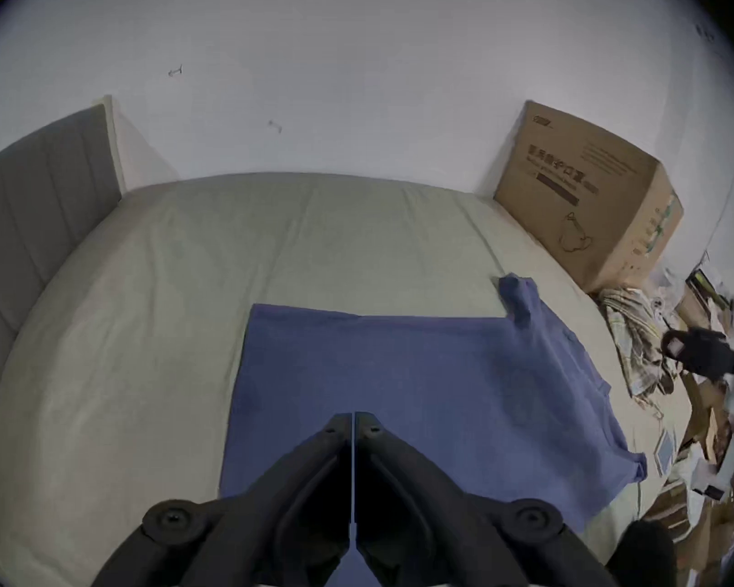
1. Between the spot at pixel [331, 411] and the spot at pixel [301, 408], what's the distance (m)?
It's about 0.034 m.
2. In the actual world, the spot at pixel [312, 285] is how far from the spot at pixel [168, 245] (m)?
Around 0.331 m.
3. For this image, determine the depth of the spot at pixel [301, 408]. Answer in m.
It's 0.262 m away.
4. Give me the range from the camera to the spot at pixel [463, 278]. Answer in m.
Roughly 0.511 m from the viewpoint.
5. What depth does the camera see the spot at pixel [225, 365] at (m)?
About 0.279 m.
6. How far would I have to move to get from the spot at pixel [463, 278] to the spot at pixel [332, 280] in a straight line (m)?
I'd say 0.270 m.
